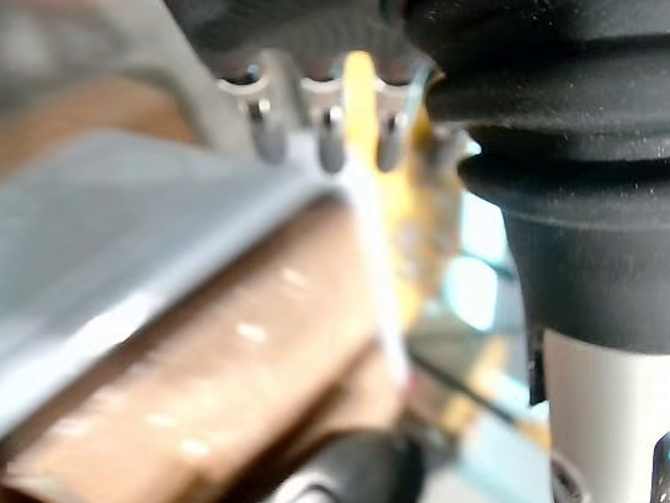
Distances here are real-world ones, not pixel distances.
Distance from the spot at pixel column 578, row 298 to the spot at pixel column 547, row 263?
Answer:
roughly 0.8cm
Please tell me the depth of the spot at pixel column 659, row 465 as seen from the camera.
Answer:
roughly 6.9cm
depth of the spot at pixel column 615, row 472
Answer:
roughly 7.4cm
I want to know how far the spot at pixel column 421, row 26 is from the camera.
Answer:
roughly 6.3cm
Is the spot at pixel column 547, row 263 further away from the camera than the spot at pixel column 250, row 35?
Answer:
no
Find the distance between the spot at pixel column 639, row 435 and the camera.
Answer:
roughly 6.8cm
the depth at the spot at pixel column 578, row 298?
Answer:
roughly 6.3cm
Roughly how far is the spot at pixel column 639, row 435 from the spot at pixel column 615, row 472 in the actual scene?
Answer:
roughly 1.2cm
